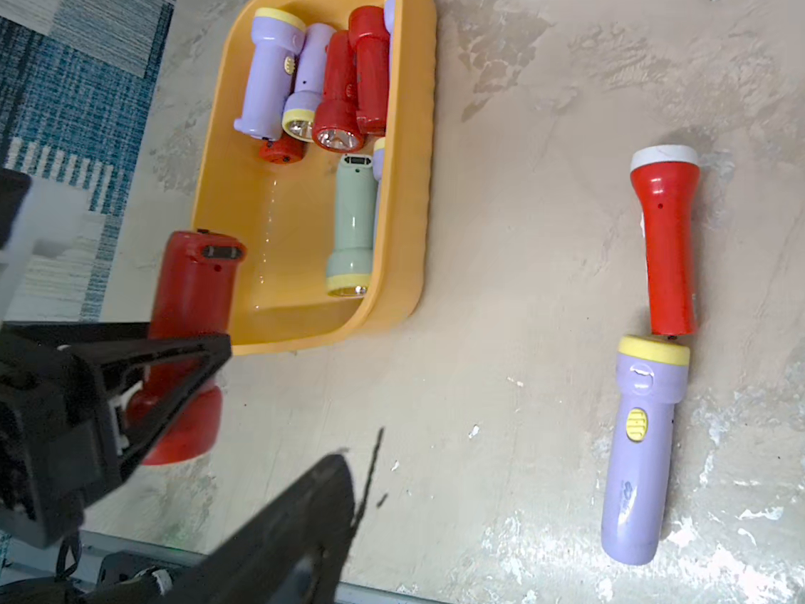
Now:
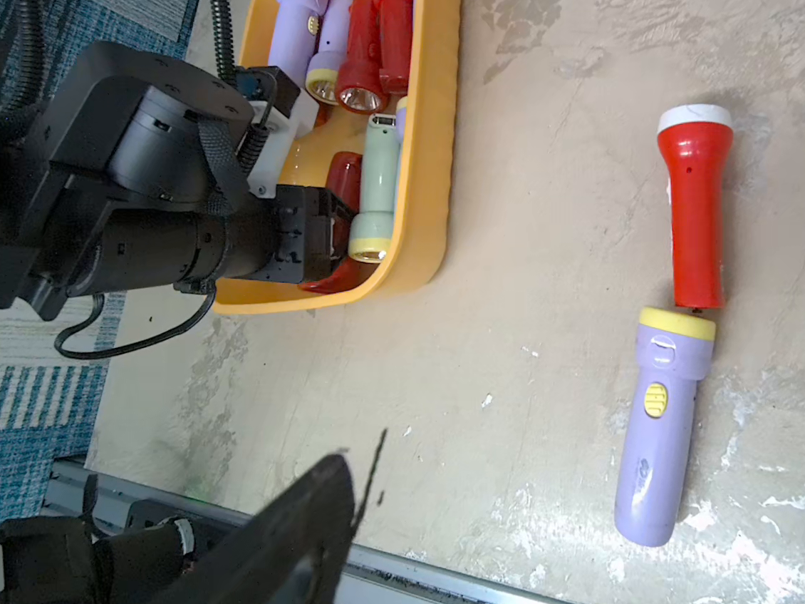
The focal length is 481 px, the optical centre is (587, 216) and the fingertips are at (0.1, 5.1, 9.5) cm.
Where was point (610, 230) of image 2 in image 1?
[588, 262]
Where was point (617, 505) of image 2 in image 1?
[604, 527]
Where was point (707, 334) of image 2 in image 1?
[682, 360]
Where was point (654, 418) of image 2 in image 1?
[636, 442]
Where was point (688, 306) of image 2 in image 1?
[664, 334]
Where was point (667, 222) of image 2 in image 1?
[642, 254]
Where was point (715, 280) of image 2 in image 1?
[688, 308]
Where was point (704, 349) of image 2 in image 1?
[680, 374]
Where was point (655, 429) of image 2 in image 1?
[637, 452]
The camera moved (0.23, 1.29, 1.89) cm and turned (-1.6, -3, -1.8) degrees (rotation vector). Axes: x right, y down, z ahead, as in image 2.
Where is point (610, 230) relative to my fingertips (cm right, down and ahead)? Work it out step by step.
Match in image 1: (588, 262)
Lens distortion: small, but non-square pixels can throw off triangulation
Estimated depth ~ 35.4 cm
Right of the camera = (x - centre x) * depth / focal length = (610 - 587) * 35.4 / 481 = 1.7 cm
Down from the camera = (y - centre y) * depth / focal length = (230 - 216) * 35.4 / 481 = 1.0 cm
From the fingertips = (right, down, depth) - fingertips = (1.7, 1.0, 35.4) - (0.1, 5.1, 9.5) = (1.6, -4.1, 25.9) cm
If I closed now, would that point be between the fingertips? no
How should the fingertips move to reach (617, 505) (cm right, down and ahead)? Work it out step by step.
Match in image 1: (604, 527)
Lens distortion: small
Corrected for the turn = (604, 527) rotated by (1.6, 3, 1.8) degrees = (619, 510)
Shift in y = 510 - 505 = 5 px, too small to triangulate
Estimated depth ~ 27.7 cm
Right of the camera ~ 1.8 cm
Down from the camera ~ 15.6 cm
From the fingertips = (right, down, depth) - fingertips = (1.8, 15.6, 27.7) - (0.1, 5.1, 9.5) = (1.7, 10.5, 18.2) cm
If I closed now, would that point be between the fingertips? no
